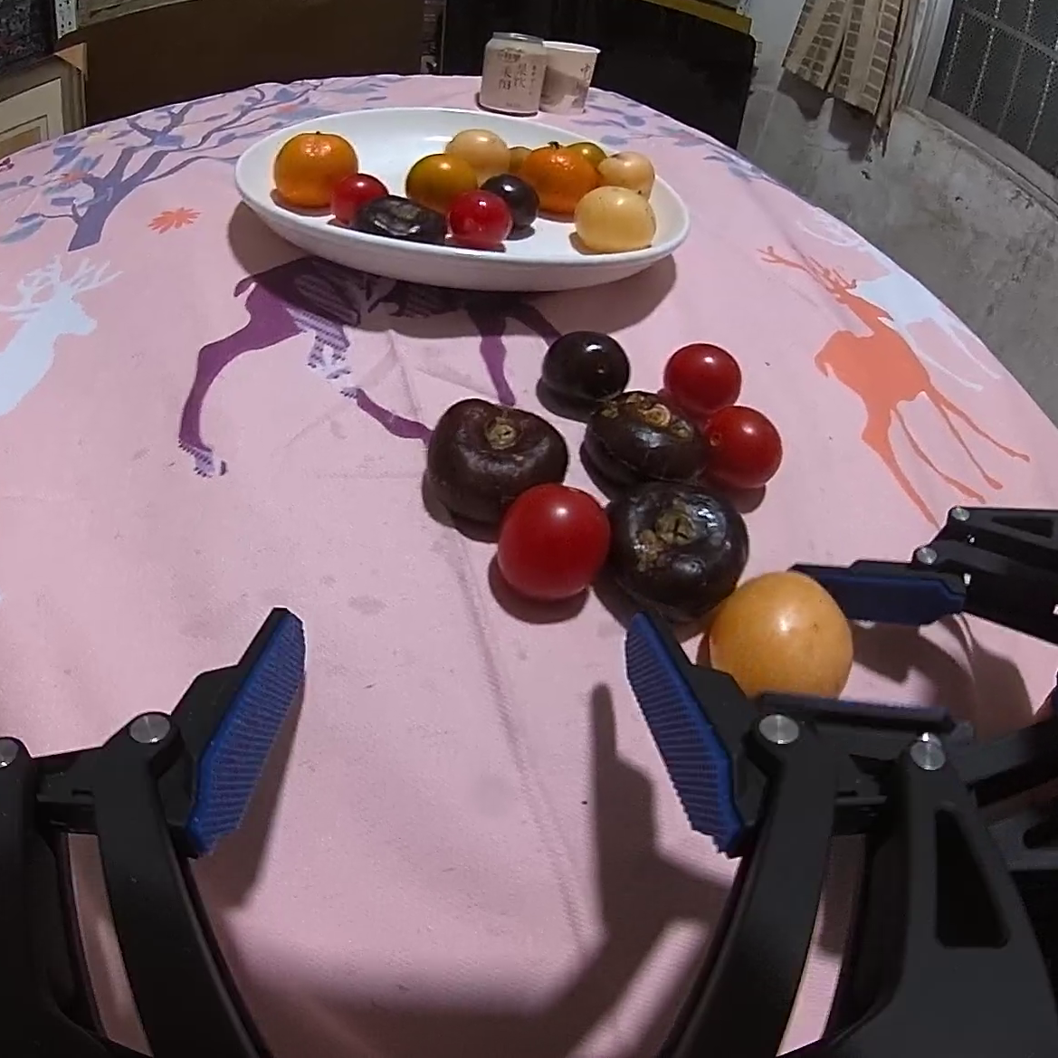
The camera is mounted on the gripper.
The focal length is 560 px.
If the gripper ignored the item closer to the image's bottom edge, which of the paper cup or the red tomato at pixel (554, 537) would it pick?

the paper cup

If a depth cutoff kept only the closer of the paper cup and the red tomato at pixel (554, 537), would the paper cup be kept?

no

